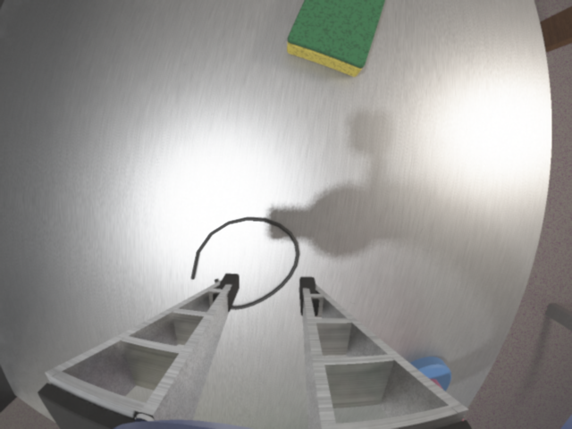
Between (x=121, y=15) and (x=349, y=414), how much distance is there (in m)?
0.567

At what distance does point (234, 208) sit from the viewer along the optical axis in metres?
0.240

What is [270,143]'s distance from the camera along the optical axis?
0.231 meters

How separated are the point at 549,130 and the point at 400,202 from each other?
271mm

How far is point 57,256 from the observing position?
0.245 m

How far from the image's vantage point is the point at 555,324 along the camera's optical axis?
1068mm

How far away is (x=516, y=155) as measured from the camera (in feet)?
0.765

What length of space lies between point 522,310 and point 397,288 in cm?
152.1

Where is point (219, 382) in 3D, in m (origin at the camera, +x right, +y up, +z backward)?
(-0.079, -0.201, -0.269)

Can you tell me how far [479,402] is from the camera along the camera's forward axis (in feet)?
3.715

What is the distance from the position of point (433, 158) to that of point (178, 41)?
0.279m

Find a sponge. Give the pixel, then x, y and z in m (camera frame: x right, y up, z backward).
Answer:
[335, 32], at (0.042, 0.155, -0.190)

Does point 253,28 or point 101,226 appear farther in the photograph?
point 101,226

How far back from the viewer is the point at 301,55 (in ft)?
0.701

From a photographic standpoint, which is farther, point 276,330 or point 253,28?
point 276,330

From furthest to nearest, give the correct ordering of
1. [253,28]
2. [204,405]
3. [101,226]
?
[204,405] → [101,226] → [253,28]

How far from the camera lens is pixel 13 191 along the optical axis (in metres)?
0.232

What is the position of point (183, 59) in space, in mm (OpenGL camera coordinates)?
(-99, 151, -218)
